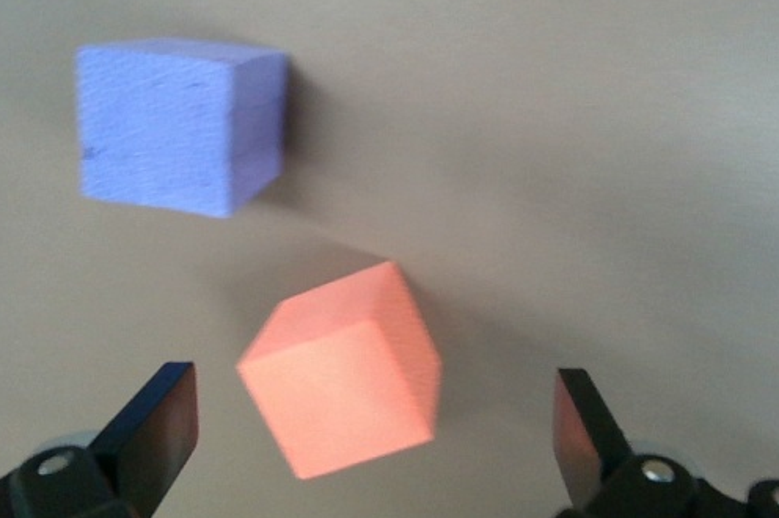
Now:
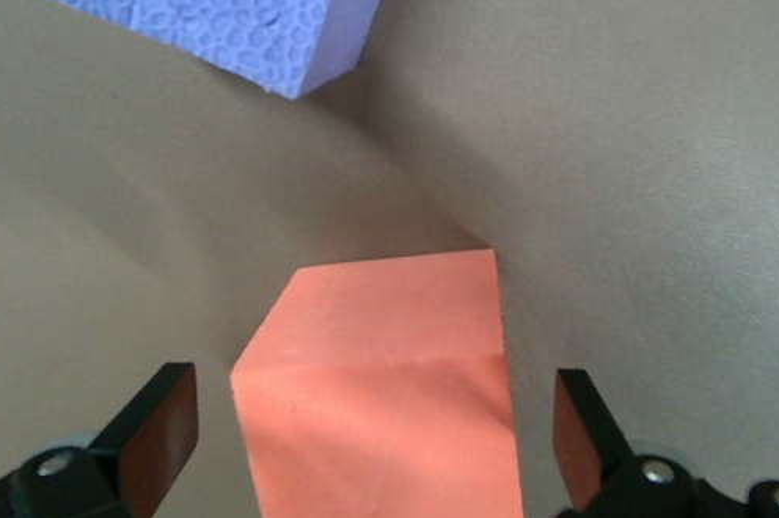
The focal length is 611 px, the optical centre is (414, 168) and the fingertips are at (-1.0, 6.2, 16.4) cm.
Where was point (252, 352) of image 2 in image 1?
[252, 351]
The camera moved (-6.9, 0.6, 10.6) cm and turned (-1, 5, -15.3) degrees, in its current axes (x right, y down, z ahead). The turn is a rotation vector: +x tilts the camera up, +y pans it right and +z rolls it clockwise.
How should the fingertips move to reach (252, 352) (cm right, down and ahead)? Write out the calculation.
In image 1: (252, 351)
Lens distortion: small
Without the rotation = (252, 351) rotated by (1, -5, 15.3) degrees = (152, 287)
Disparity in x = 152 - 252 = -100 px
Pixels from centre = 152 - 414 = -262 px
Depth = (focal length × move right - pixels from centre × move ahead) / disparity = (611 × (-6.9) - (-262) × 10.6) / (-100) = (-4215.9 - (-2777.2)) / (-100) = -1438.7 / (-100) = 14.4 cm
Right of the camera = (x - centre x) × depth / focal length = (252 - 414) × 14.4 / 611 = -3.8 cm
Down from the camera = (y - centre y) × depth / focal length = (352 - 168) × 14.4 / 611 = 4.3 cm
From the fingertips = (right, down, depth) - fingertips = (-3.8, 4.3, 14.4) - (-1.0, 6.2, 16.4) = (-2.8, -1.9, -2.0) cm
Would closing now pinch that exact spot? no
